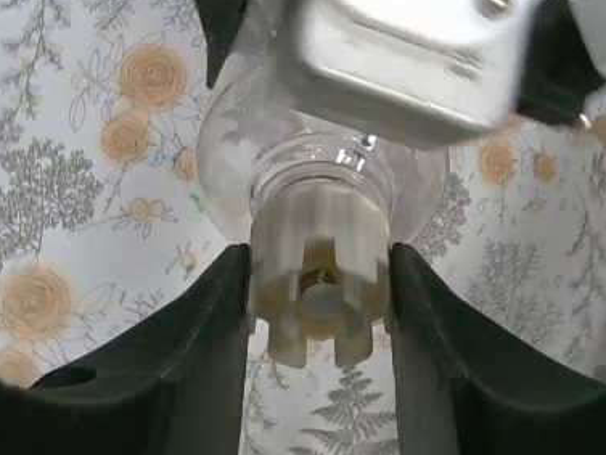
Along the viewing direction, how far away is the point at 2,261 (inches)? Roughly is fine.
Approximately 14 in.
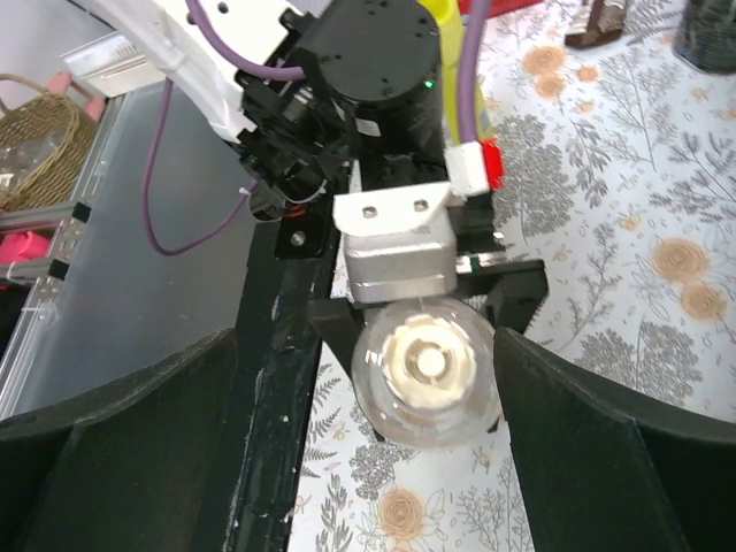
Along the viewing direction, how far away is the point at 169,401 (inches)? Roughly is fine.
Approximately 4 in.
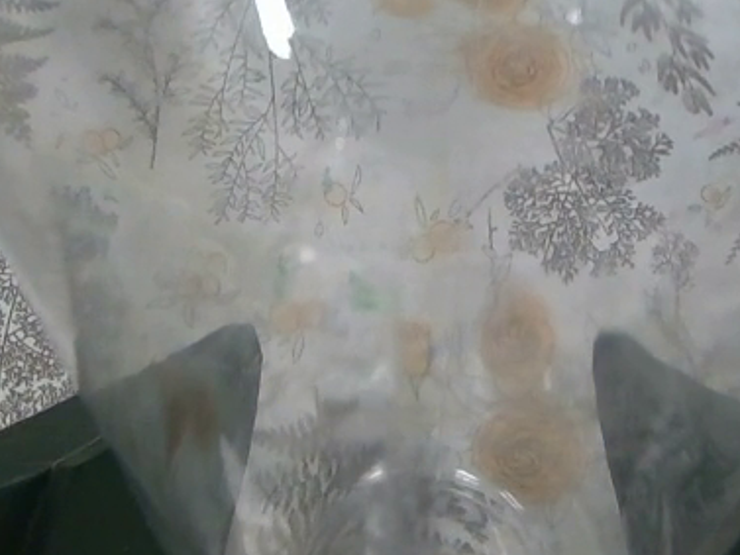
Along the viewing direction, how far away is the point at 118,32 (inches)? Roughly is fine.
Approximately 11 in.
